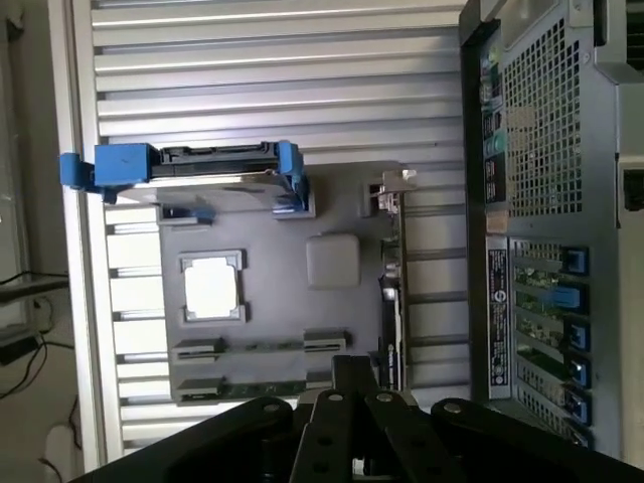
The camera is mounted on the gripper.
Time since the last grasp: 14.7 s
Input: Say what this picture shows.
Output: A black gripper reaches over a grey plate holding computer-like parts, with an open metal computer case to the right.
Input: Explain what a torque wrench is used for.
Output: It is used to tighten a bolt or nut to a set torque.
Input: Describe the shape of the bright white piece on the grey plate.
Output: It is roughly square.
Input: depth from camera for the square processor at (213, 286)
Output: 338 mm
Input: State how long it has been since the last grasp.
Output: 14.7 s
Input: Find the depth of the spot at (534, 231).
Output: 259 mm
Input: how about the surface at (226, 371), is it farther than 210 mm from the camera
(Y/N)
Output: Y
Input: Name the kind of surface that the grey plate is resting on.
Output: A ribbed, slatted metal surface
Input: Camera-to-spot at (392, 292) range?
Output: 279 mm
